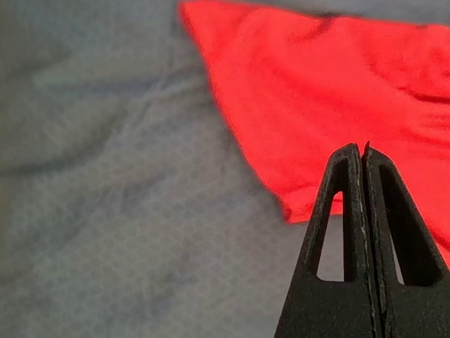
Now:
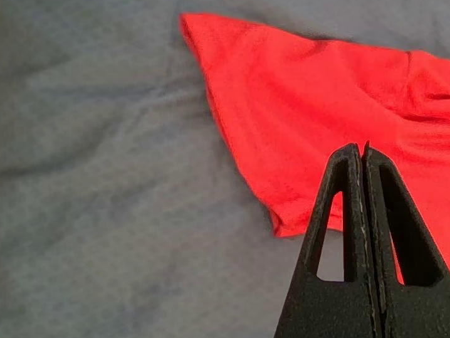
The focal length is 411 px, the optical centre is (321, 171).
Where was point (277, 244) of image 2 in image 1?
[288, 231]
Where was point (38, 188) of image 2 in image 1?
[53, 184]
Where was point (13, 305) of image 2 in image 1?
[40, 295]
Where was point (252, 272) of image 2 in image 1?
[264, 259]
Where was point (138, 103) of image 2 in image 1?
[142, 96]
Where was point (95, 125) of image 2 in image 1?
[102, 120]
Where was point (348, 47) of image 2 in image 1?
[355, 25]
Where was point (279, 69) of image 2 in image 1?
[284, 53]
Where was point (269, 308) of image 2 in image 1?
[281, 292]
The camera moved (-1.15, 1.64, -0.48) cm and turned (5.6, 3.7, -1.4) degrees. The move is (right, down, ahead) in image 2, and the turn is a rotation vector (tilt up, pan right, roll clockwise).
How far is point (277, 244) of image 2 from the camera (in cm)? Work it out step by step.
Same point in image 1: (288, 231)
Lens distortion: small
With the camera's turn undone = (288, 231) rotated by (-5.6, -3.7, 1.4) degrees = (258, 272)
Shift in y = 272 - 244 = 28 px
Pixels from centre = 272 - 171 = 101 px
Depth = (focal length · move down - pixels from centre · move ahead) / shift = (411 · 1.64 - 101 · (-0.48)) / 28 = (674.04 - (-48.48)) / 28 = 722.52 / 28 = 25.8 cm
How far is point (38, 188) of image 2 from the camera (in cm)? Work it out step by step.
Same point in image 1: (53, 184)
Lens distortion: small
With the camera's turn undone = (53, 184) rotated by (-5.6, -3.7, 1.4) degrees = (10, 219)
Shift in y = 219 - 188 = 31 px
Pixels from centre = 219 - 171 = 48 px
Depth = (focal length · move down - pixels from centre · move ahead) / shift = (411 · 1.64 - 48 · (-0.48)) / 31 = (674.04 - (-23.04)) / 31 = 697.08 / 31 = 22.5 cm
